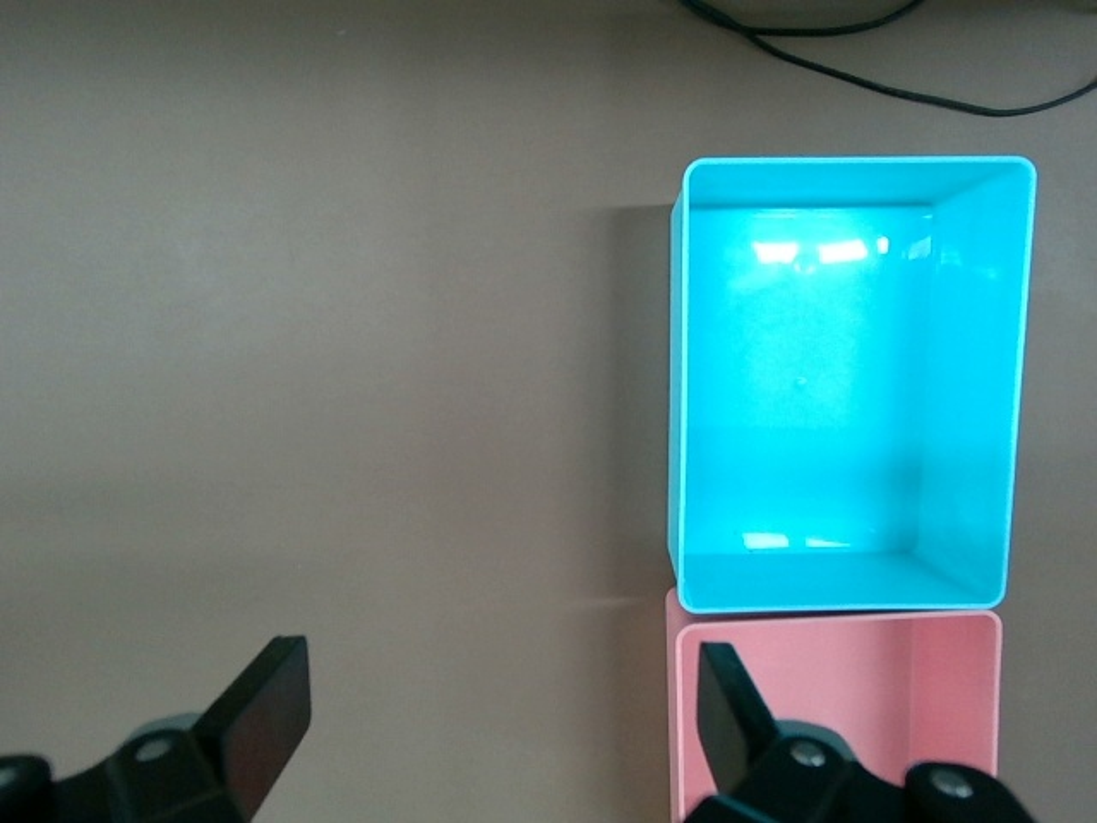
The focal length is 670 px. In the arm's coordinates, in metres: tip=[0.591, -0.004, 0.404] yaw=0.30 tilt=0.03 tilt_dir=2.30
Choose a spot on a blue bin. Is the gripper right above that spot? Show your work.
Blue bin: pixel (681, 378)
Going straight down, the gripper lands at: (542, 442)
Offset right in the picture ≈ 0.102 m
Offset up in the picture ≈ 0.058 m
Picture right, in the arm's axes = (cos(yaw), sin(yaw)) = (cos(0.30), sin(0.30)) = (0.955, 0.296)
Picture up, in the arm's axes = (-sin(yaw), cos(yaw)) = (-0.296, 0.955)
Move = offset right × picture right + offset up × picture up = 0.102 × (0.955, 0.296) + 0.058 × (-0.296, 0.955) = (0.080, 0.086) m
New position = tip + move = (0.591, -0.004) + (0.080, 0.086) = (0.671, 0.082) m
Distance to move = √(0.080² + 0.086²) = 0.117 m
Lined up (within 0.02 m)? 0.117 ≥ 0.02, so no
